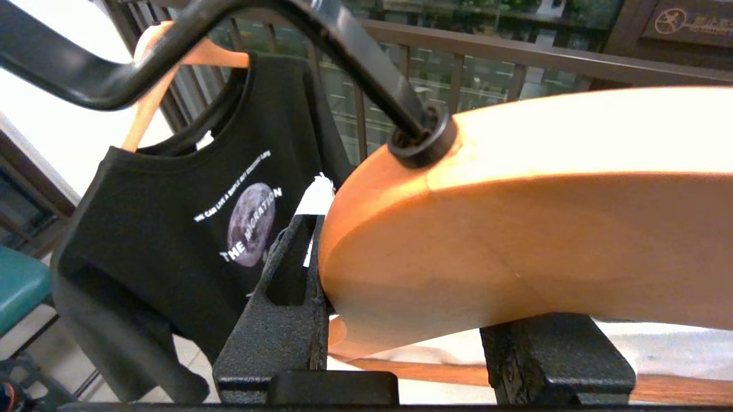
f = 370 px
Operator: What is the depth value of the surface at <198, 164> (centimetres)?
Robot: 44.1
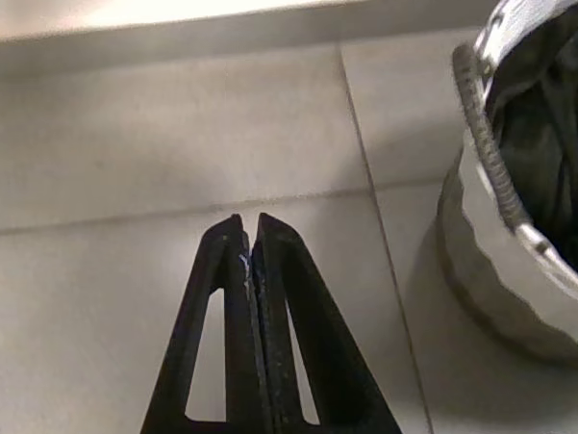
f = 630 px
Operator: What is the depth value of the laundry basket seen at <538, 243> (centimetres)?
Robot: 43.3
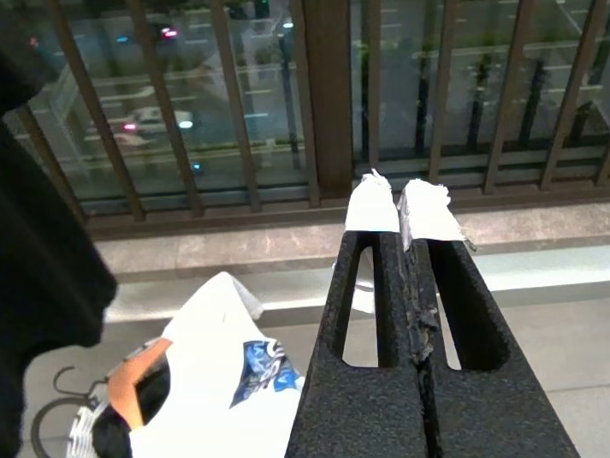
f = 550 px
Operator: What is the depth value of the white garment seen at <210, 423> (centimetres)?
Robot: 89.3
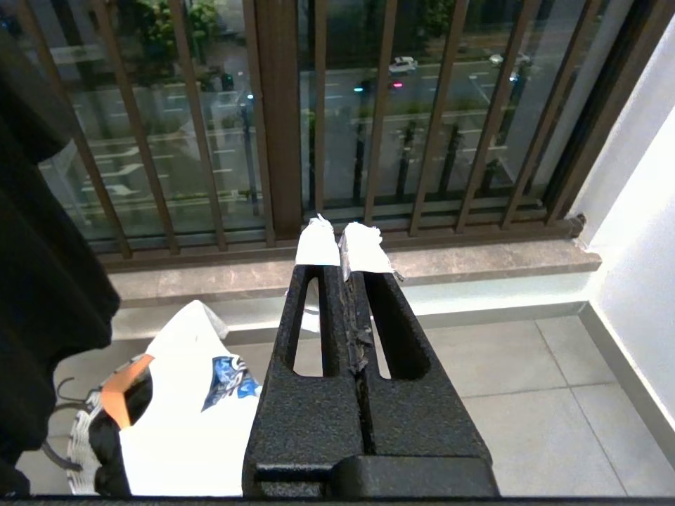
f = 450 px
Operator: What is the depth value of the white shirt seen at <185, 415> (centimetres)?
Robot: 86.6
